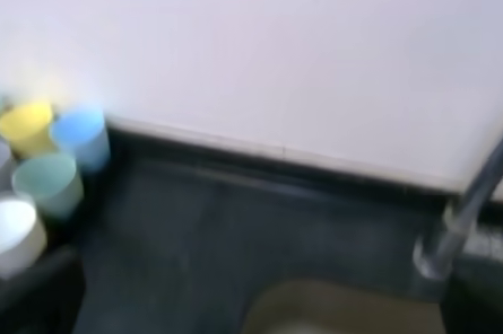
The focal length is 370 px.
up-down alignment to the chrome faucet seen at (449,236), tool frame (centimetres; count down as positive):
21.1
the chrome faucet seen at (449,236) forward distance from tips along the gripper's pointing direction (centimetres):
25.7
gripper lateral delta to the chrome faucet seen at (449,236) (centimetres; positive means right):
20.8
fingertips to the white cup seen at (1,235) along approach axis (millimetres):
248
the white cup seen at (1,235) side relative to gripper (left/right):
left
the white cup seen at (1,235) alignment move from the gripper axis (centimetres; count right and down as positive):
(-30.4, 21.0)
